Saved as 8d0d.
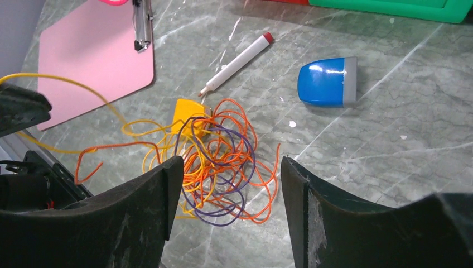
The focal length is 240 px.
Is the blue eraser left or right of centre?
Right.

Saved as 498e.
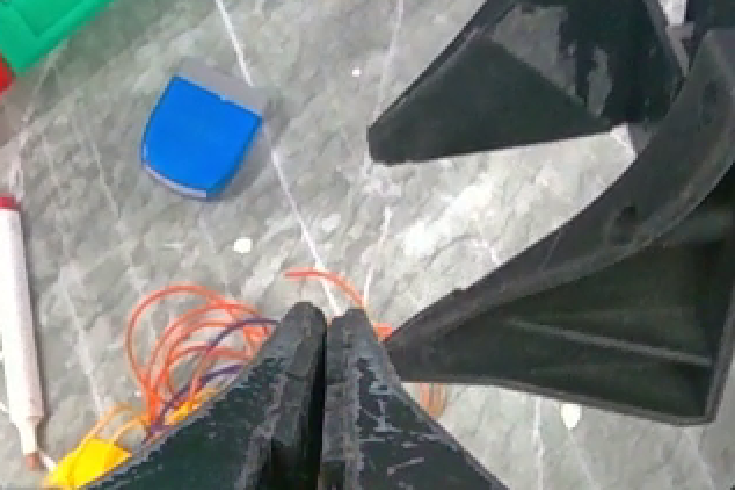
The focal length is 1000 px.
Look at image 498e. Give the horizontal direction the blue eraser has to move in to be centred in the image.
Right.

